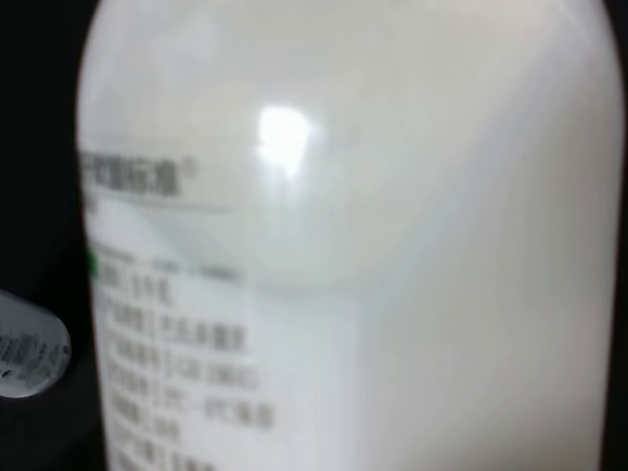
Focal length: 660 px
Point (15, 192) appears at a camera distance of 42.2 centimetres.
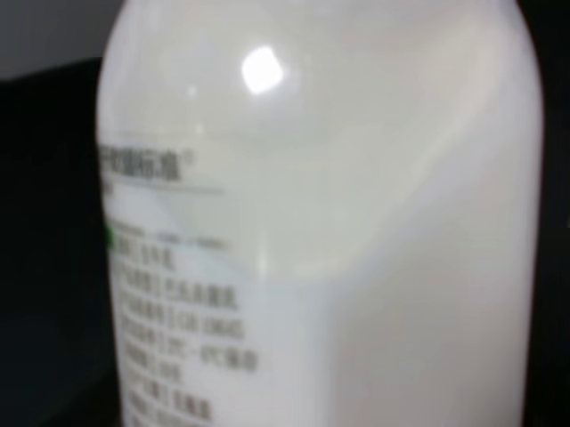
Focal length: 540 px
Point (18, 235) appears at a camera distance of 37.1 centimetres.
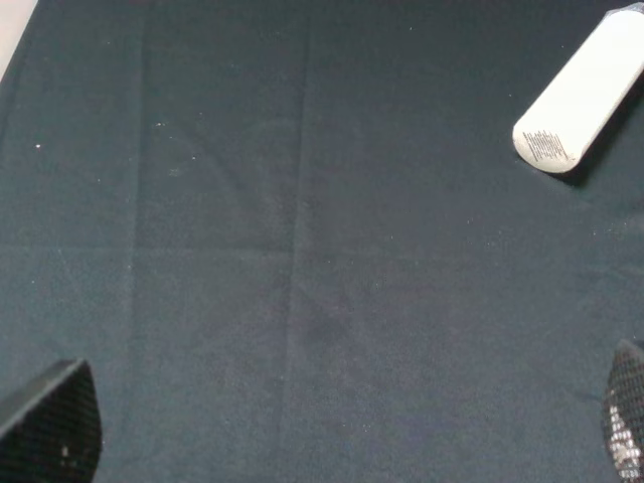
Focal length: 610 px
The tube @ (585, 95) appears at a camera distance of 44.0 centimetres.
